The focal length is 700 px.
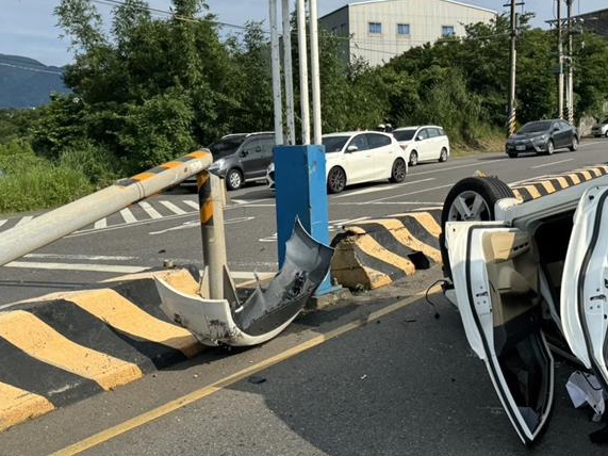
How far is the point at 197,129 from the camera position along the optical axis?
1104 inches

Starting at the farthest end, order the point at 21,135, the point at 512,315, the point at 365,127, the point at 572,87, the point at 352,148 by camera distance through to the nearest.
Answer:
the point at 572,87 → the point at 21,135 → the point at 365,127 → the point at 352,148 → the point at 512,315

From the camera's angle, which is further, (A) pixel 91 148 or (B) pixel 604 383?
(A) pixel 91 148

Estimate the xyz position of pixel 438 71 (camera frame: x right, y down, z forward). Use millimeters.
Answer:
(8432, -9808, 43283)

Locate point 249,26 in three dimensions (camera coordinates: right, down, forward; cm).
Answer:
(-235, -882, 3058)

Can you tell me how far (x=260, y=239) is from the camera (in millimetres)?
10935

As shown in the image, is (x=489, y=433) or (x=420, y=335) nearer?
(x=489, y=433)

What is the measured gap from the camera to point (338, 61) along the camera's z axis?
31795 millimetres

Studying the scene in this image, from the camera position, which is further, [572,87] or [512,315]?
[572,87]

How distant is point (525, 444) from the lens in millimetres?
3221

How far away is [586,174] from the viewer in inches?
492

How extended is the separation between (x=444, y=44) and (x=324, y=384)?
1834 inches

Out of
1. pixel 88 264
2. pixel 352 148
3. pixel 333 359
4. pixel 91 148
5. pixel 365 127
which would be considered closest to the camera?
pixel 333 359

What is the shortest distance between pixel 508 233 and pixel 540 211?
324 mm

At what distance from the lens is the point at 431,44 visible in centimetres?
5213

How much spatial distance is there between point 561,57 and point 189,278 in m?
46.3

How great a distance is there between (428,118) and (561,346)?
36707 millimetres

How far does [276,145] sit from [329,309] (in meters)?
1.53

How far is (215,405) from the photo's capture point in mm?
4180

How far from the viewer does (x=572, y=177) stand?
12403mm

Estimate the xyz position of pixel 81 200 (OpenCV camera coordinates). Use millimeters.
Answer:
(-1129, -142, 3669)

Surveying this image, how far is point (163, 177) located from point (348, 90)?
92.9 ft

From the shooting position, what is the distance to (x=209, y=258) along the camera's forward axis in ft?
16.4
